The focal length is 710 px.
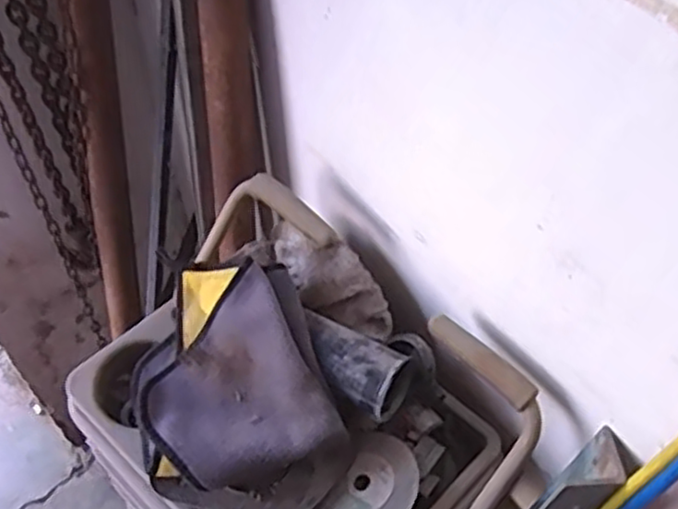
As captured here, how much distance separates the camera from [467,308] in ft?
2.148

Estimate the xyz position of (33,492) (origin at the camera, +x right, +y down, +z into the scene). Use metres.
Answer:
(-0.584, 0.457, 1.384)

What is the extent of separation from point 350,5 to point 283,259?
275 mm

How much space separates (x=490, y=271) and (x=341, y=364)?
0.520 feet

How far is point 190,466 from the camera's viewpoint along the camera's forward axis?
614 mm

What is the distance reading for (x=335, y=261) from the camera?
2.414 ft

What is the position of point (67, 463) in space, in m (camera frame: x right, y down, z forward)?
(-0.529, 0.408, 1.410)

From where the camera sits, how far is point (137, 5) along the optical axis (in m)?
0.889

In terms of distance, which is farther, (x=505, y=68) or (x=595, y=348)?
(x=595, y=348)

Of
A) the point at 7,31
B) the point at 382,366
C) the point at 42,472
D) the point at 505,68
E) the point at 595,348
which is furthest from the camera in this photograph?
the point at 42,472

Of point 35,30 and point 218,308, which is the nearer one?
point 218,308

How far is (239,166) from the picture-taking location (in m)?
0.814

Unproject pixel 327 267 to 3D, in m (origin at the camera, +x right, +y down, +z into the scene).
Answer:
(-0.012, 0.014, 0.736)

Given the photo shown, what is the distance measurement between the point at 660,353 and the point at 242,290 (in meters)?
0.366

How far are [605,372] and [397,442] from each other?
0.212m

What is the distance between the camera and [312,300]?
0.734 meters

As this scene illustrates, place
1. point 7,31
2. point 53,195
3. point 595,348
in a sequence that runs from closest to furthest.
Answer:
1. point 595,348
2. point 7,31
3. point 53,195

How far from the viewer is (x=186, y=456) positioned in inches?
24.37

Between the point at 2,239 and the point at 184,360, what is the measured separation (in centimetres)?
44.8

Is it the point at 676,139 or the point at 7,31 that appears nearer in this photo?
the point at 676,139

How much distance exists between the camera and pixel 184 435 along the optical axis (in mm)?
633

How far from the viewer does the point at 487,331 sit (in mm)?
651

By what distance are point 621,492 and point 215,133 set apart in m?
0.533
